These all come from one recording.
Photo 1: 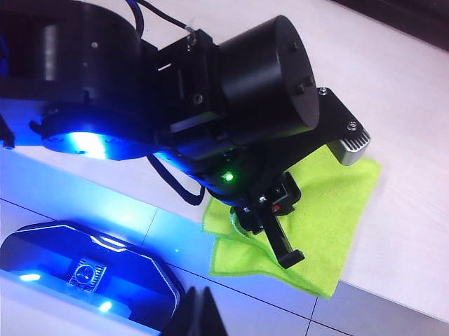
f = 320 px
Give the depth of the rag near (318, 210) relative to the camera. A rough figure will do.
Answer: 34 cm
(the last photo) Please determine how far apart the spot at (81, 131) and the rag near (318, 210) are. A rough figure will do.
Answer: 27 cm
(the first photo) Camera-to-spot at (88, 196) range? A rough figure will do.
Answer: 102 cm
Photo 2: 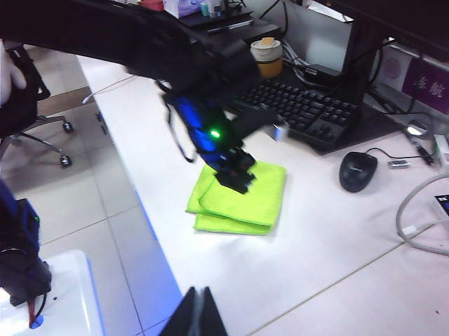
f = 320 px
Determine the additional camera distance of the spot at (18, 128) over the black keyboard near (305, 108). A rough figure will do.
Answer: 94 cm
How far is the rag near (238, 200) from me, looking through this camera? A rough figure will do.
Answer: 59 cm
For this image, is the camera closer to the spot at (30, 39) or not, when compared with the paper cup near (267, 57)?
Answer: yep
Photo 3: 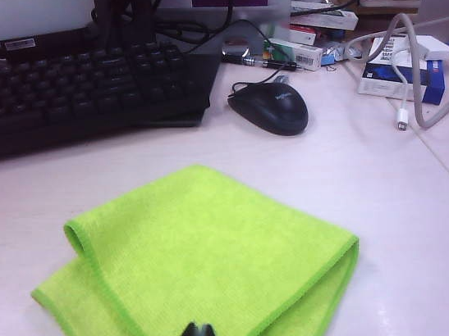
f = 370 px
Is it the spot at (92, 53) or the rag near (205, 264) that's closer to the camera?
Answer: the rag near (205, 264)
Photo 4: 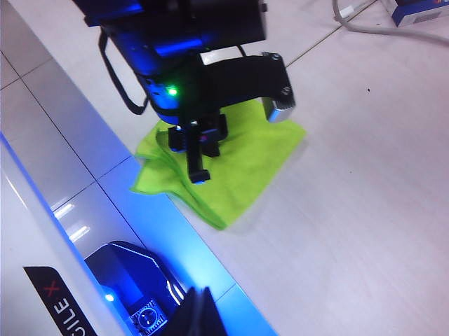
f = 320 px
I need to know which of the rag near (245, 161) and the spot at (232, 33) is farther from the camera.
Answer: the rag near (245, 161)
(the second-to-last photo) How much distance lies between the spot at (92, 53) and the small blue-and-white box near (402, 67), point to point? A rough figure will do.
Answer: 39 cm
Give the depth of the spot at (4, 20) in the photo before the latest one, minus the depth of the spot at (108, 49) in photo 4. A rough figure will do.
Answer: 12 cm
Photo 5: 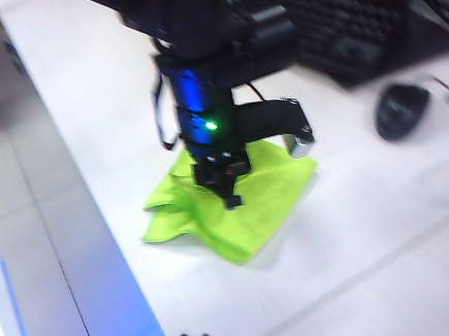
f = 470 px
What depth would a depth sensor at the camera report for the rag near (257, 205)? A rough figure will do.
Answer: 53 cm
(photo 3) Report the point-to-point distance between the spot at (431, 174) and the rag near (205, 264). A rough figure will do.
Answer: 23 cm
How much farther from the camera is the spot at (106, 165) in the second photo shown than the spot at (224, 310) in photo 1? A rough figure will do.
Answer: 87 cm
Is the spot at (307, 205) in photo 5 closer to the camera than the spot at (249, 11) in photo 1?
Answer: nope
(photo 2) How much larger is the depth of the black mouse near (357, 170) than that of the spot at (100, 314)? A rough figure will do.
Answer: 14 cm
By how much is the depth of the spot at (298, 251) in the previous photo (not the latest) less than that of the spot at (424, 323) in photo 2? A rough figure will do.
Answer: 7 cm
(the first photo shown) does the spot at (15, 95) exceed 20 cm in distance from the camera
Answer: nope
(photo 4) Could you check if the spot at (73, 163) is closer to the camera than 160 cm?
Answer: yep
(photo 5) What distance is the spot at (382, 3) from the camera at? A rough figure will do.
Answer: 72 cm
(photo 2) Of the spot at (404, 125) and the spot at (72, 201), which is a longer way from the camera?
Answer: the spot at (72, 201)
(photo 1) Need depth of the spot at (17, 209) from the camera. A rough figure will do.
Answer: 100 cm
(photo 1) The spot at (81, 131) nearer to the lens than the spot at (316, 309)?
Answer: yep
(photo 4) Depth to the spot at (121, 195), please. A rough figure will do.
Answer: 113 cm
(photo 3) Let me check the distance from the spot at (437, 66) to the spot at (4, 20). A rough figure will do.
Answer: 62 cm
